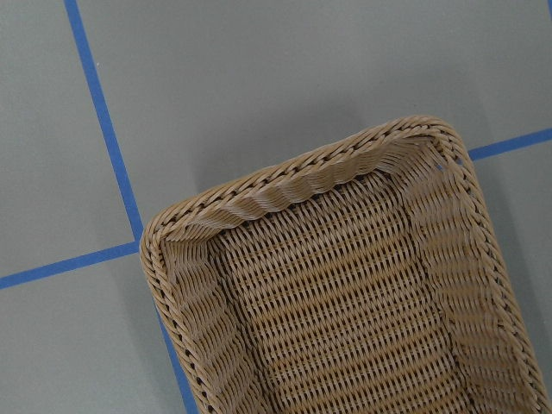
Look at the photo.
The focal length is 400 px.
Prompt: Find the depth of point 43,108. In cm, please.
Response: 34.8 centimetres

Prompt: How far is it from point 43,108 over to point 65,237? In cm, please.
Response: 11.5 centimetres

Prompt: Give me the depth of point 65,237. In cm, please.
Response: 35.5 centimetres

